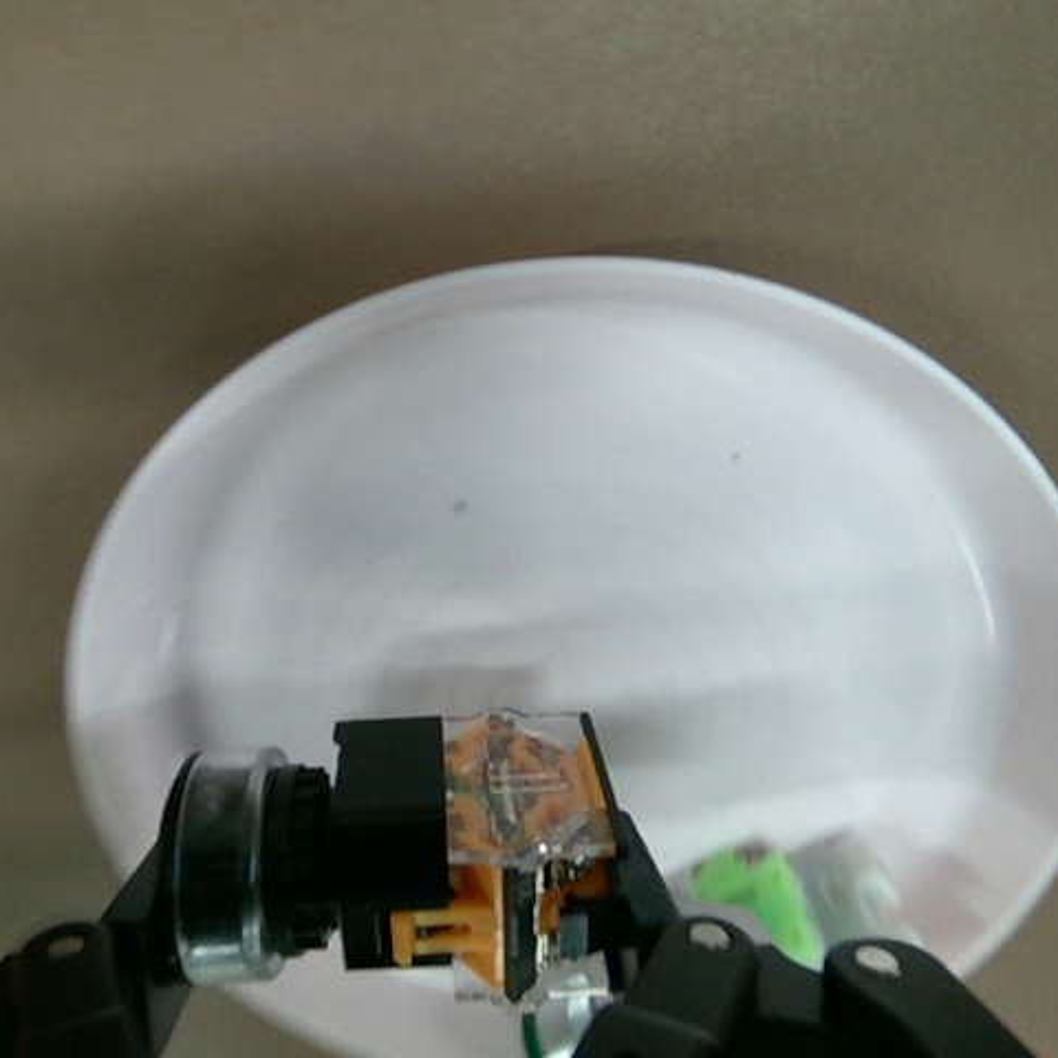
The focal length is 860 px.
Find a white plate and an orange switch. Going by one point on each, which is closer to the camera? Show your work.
White plate: pixel (629, 574), depth ≈ 16.0 cm
Orange switch: pixel (457, 851), depth ≈ 11.7 cm
Compare the depths: 11.7 < 16.0
Answer: orange switch
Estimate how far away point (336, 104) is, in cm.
13.3
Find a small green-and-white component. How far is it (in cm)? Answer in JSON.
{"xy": [783, 891], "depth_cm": 17.3}
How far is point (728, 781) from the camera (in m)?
0.176
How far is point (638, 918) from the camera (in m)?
0.117
